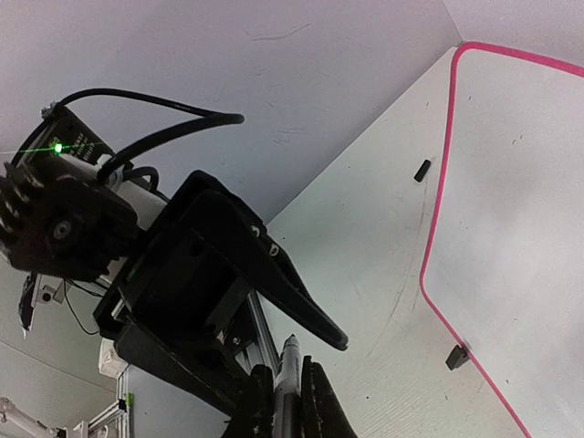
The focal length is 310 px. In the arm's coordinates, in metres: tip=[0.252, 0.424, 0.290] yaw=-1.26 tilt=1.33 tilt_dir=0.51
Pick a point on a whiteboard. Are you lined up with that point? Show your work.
Whiteboard: pixel (502, 278)
Going straight down, the gripper lands at: (460, 420)
Offset right in the image ≈ 0.085 m
Offset up in the image ≈ 0.087 m
Image right, in the arm's axes = (cos(yaw), sin(yaw)) = (cos(-1.26), sin(-1.26)) = (0.306, -0.952)
Image up, in the arm's axes = (-sin(yaw), cos(yaw)) = (0.952, 0.306)
Move = offset right × image right + offset up × image up = 0.085 × (0.306, -0.952) + 0.087 × (0.952, 0.306) = (0.109, -0.054) m
Target = tip + move = (0.252, 0.424) + (0.109, -0.054) = (0.361, 0.370) m
Length of the move = √(0.109² + (-0.054)²) = 0.122 m
Lined up (within 0.02 m)? 0.122 ≥ 0.02, so no
